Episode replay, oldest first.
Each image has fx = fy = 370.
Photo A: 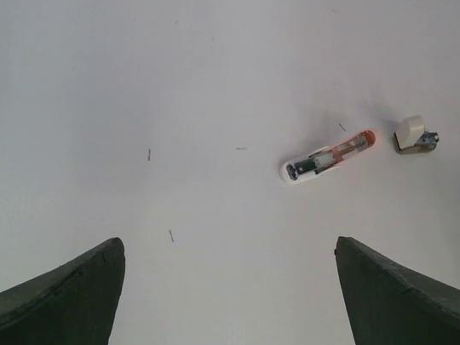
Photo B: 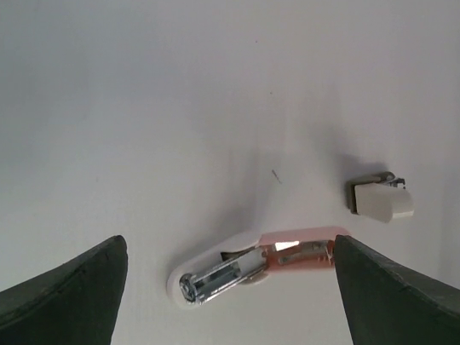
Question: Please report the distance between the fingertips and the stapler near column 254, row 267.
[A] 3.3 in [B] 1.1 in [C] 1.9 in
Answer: A

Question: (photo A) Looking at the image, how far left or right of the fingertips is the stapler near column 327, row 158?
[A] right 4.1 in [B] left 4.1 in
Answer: A

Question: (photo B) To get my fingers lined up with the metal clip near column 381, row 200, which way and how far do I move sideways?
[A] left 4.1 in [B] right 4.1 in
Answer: B

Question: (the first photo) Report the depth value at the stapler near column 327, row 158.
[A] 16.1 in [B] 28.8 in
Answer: A

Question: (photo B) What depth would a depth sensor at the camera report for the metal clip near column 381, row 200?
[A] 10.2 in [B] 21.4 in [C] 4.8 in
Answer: A

